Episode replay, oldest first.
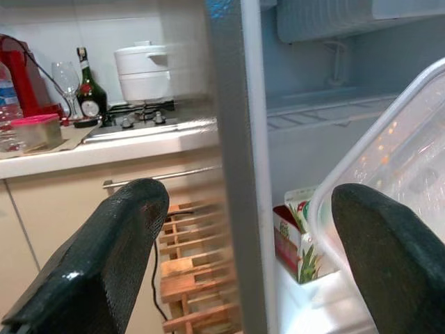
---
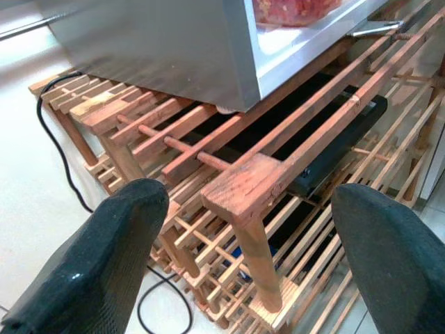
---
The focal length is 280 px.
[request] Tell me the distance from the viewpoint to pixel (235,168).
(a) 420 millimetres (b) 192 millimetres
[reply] b
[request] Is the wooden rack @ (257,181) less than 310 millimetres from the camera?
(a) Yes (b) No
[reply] a
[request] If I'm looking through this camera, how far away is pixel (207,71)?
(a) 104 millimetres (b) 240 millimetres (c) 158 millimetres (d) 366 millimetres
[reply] b
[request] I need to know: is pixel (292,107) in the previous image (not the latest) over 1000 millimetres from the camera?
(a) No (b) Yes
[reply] a
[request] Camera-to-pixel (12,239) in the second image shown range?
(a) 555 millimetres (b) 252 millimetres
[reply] a
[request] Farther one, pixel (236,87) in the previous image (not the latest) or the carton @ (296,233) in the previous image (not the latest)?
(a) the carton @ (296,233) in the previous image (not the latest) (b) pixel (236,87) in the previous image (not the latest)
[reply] a
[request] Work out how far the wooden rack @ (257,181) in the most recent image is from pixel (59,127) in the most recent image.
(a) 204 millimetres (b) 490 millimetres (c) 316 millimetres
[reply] b
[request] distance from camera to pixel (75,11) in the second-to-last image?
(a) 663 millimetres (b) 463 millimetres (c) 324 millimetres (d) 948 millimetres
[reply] d
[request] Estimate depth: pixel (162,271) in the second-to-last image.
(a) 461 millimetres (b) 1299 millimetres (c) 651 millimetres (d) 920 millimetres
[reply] a
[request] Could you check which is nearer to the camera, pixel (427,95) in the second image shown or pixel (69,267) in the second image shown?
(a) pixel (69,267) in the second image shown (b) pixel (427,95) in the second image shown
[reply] a
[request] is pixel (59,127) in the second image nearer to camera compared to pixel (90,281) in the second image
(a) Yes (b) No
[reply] b
